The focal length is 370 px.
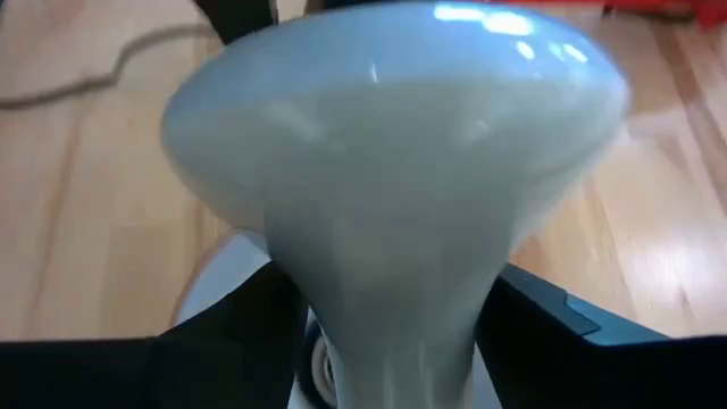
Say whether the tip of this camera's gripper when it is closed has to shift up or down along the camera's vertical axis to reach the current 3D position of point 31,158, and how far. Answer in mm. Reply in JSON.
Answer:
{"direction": "up", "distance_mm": 53}

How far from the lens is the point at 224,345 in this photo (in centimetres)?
5.6

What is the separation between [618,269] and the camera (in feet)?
0.927

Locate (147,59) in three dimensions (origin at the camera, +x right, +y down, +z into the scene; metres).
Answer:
(-0.179, -0.122, 0.307)

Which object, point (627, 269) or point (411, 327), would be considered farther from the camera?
point (627, 269)

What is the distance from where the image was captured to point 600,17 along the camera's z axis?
375 mm

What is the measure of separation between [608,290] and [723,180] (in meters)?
0.162

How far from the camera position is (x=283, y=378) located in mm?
80

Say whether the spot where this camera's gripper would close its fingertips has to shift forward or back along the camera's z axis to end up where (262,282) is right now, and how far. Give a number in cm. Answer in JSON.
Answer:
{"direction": "back", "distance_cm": 2.8}

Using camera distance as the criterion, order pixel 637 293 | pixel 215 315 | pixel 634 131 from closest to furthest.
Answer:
1. pixel 215 315
2. pixel 637 293
3. pixel 634 131

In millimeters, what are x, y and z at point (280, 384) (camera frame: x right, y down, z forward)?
(-17, 38, 79)

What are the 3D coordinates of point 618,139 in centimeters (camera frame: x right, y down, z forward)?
(22.8, -5.9, 32.4)

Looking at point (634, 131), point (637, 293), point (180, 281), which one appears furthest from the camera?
point (634, 131)

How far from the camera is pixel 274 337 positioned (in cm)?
7.3

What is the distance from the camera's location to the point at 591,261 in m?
0.283

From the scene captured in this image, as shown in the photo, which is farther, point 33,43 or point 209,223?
point 33,43

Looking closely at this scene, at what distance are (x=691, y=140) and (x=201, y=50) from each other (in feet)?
1.454

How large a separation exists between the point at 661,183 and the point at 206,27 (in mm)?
418

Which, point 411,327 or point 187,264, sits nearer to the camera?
point 411,327

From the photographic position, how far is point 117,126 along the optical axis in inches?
11.17

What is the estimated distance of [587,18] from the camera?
1.223 feet

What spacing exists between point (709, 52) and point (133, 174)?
548mm

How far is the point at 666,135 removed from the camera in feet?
1.086

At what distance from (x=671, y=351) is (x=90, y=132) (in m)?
0.347

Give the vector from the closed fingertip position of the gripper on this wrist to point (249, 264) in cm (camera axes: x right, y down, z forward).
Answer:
(-8.7, 2.2, 14.4)

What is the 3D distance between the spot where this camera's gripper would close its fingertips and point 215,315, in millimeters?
56

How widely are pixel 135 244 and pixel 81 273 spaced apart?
1.47 inches
